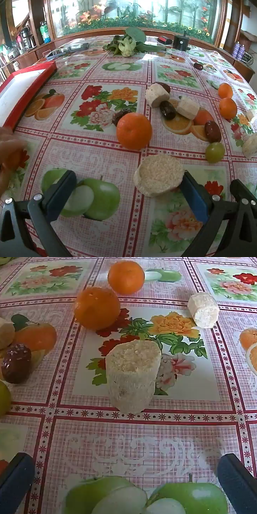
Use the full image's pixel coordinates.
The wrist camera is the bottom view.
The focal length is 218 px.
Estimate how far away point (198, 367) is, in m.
0.148
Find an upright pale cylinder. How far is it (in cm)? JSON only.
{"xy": [132, 376], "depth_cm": 10.3}
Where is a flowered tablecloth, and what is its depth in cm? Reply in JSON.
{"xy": [197, 440], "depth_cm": 11.8}
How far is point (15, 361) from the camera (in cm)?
13.3
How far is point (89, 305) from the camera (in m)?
0.153
